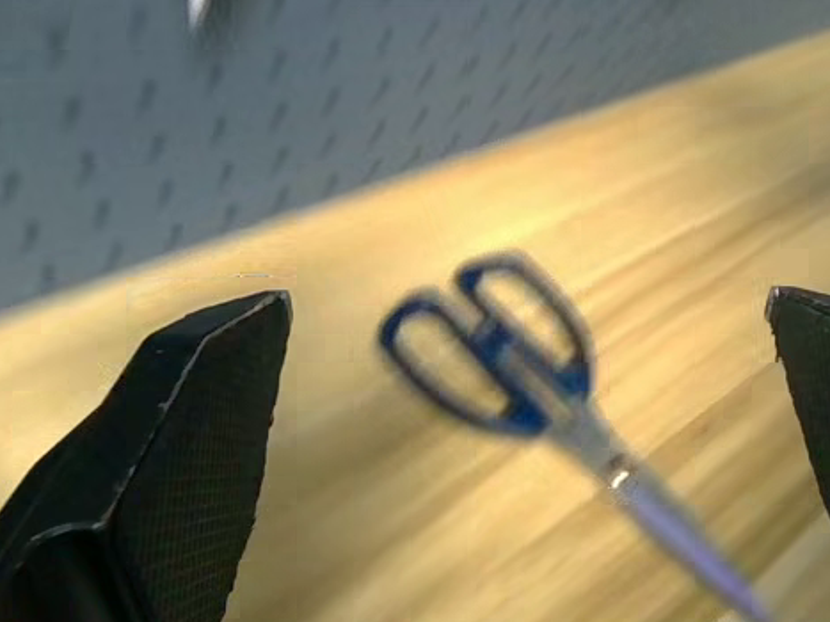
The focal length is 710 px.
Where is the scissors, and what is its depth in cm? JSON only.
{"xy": [548, 386], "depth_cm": 28.2}
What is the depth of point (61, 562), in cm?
5.7
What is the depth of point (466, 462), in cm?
25.9
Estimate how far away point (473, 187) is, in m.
0.362
